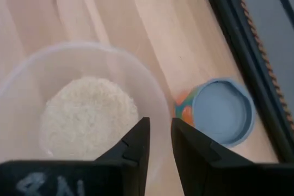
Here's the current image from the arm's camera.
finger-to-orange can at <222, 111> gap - 8.8 cm
